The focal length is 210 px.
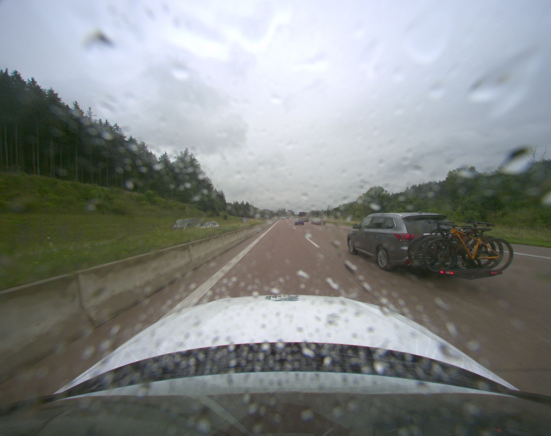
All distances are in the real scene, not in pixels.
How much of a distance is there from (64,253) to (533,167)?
73849mm

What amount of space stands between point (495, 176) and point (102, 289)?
2902 inches

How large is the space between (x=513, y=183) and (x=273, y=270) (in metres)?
62.9

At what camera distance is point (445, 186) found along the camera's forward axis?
57.0 metres

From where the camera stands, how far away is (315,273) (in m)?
5.72

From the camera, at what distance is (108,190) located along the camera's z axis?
49537mm

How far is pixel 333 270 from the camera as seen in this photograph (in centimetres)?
598

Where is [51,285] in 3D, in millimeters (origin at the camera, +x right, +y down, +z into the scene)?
(-2899, 858, 2620)

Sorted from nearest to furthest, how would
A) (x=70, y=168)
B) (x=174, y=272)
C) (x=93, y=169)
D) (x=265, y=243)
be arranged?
(x=174, y=272), (x=265, y=243), (x=70, y=168), (x=93, y=169)

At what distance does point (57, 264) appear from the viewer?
3.10 meters

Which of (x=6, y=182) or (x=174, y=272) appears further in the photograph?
(x=6, y=182)

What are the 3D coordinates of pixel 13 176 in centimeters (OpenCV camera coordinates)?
(-4540, -682, 3522)

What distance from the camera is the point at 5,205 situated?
80.1ft

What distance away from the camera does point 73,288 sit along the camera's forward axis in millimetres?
2872

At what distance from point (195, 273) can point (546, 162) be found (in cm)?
7677

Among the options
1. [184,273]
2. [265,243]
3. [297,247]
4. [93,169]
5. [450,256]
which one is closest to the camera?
[450,256]

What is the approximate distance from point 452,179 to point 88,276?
70.6m

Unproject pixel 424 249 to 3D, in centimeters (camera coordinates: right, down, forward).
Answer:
(292, 64, 415)

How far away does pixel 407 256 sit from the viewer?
4738 millimetres

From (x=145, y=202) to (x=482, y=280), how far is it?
65.6 m

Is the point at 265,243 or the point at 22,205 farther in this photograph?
the point at 22,205

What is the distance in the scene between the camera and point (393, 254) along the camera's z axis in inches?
212
